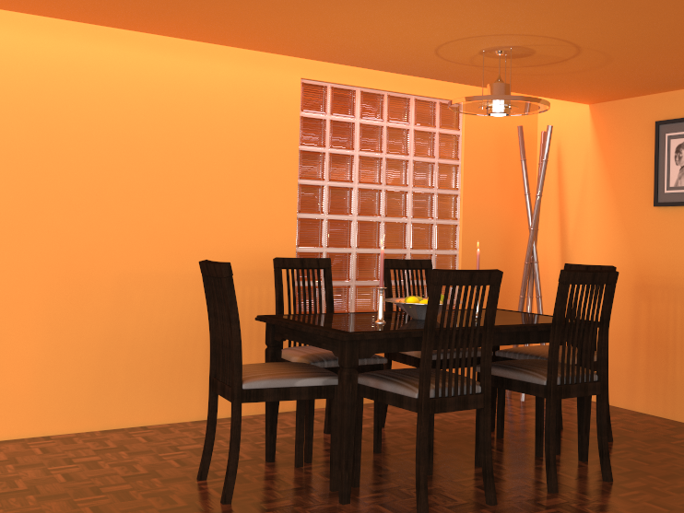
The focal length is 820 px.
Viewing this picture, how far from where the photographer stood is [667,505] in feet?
9.22

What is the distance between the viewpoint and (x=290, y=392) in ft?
9.36

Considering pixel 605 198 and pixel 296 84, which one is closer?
pixel 296 84

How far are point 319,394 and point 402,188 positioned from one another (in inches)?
76.3

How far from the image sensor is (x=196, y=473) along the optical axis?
311 centimetres

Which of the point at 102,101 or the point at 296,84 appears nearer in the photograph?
the point at 102,101

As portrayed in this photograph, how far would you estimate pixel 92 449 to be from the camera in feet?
11.2

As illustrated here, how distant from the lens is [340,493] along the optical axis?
9.13 feet

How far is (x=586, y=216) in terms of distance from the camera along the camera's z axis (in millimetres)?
4697

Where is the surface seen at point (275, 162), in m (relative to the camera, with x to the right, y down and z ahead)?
(-0.34, -0.48, 4.15)

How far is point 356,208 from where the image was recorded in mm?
4422

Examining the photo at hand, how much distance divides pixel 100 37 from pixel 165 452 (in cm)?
184

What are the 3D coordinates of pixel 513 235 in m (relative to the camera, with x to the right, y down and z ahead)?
(1.06, -0.13, 4.97)

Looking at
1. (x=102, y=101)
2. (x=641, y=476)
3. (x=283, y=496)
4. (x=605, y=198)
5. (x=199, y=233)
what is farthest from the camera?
(x=605, y=198)

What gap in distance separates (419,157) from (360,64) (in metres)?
0.93

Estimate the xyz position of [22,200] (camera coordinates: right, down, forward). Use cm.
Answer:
(-136, -24, 355)

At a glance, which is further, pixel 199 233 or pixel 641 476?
pixel 199 233

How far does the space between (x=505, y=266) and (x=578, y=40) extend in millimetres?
1972

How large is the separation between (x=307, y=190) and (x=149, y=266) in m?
0.91

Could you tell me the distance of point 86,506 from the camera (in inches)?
107

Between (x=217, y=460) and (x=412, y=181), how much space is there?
200 centimetres

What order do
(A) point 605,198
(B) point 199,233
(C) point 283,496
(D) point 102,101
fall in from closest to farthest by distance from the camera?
(C) point 283,496 → (D) point 102,101 → (B) point 199,233 → (A) point 605,198

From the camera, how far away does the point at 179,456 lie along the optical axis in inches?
132
